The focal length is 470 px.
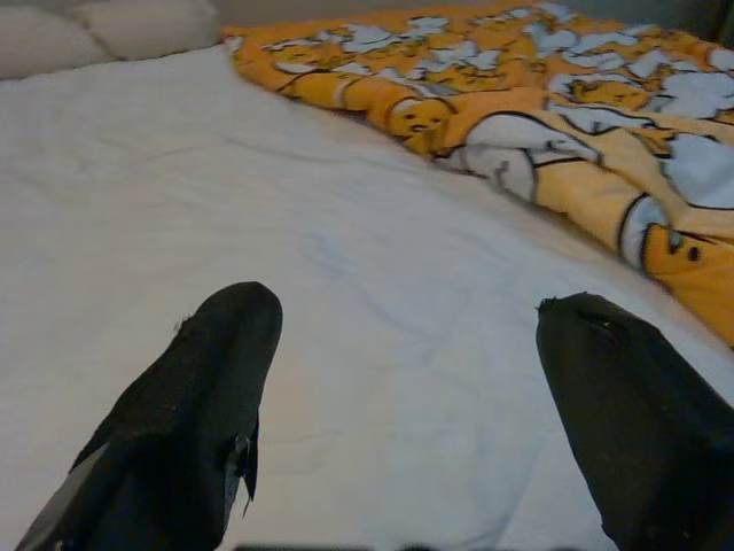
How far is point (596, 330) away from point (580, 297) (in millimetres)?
11

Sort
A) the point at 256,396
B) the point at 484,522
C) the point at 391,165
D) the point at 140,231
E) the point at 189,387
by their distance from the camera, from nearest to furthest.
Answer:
the point at 189,387
the point at 256,396
the point at 484,522
the point at 140,231
the point at 391,165

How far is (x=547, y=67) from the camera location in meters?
0.798

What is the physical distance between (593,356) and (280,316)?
0.206 feet

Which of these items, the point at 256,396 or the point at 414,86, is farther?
the point at 414,86

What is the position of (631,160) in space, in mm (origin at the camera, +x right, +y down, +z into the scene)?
(238, -113, 426)

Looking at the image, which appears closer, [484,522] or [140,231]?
[484,522]

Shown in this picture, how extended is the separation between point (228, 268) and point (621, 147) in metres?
0.383

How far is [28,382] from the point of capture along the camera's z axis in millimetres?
339

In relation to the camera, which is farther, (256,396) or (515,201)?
(515,201)

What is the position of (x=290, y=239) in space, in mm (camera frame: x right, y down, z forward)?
(-79, -43, 463)

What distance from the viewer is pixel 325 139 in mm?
636

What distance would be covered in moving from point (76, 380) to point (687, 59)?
0.971m

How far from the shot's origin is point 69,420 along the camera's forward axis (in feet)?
1.034

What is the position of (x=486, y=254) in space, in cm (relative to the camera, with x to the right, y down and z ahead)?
(10.6, -2.6, 43.0)

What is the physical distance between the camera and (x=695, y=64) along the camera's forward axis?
0.758 metres

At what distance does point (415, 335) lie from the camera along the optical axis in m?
0.362

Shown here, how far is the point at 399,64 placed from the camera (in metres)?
0.837

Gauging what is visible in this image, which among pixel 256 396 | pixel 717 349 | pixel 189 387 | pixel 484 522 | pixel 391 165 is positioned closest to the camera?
pixel 189 387

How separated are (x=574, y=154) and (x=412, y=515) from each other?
13.57 inches

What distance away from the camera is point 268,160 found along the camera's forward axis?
0.598 metres

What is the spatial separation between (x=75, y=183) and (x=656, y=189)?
0.638 m

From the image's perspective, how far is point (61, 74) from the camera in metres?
0.911
